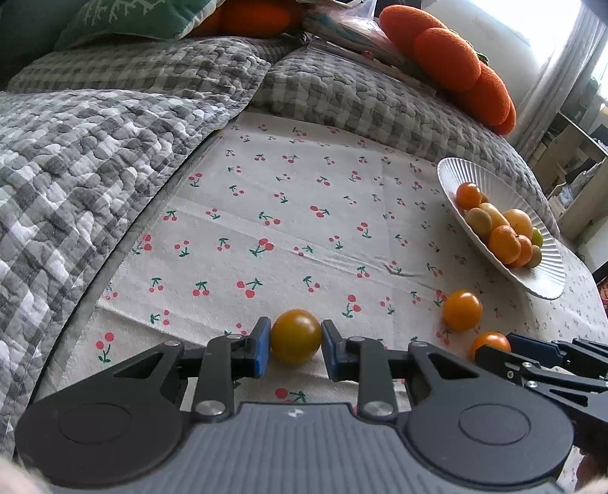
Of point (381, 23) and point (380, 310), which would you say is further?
point (381, 23)

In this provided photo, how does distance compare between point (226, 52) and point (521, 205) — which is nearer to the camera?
point (226, 52)

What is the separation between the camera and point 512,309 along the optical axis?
23.6 centimetres

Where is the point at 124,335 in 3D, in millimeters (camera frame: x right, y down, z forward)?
(-105, 51, 137)

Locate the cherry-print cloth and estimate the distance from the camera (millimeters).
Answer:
(303, 212), 241 millimeters

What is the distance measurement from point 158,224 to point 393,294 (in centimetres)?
18.6

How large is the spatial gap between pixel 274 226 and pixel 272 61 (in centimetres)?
36.8

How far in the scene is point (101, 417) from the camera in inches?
1.77

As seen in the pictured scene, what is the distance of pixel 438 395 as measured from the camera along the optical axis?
0.197ft

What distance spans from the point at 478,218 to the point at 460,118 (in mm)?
259

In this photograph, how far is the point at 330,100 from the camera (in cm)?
33.1

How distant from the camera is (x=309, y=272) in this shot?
203mm

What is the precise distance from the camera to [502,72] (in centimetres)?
154.2

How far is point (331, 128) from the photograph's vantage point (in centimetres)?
34.6

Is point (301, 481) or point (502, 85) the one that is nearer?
point (301, 481)

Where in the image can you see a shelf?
[571, 181]

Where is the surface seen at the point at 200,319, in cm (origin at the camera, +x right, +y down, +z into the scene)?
(-6.2, 4.3, 15.9)

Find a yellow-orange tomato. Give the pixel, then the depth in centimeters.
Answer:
(296, 336), 13.6 centimeters

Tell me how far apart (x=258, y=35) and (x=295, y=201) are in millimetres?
408

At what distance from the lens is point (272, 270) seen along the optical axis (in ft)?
0.643
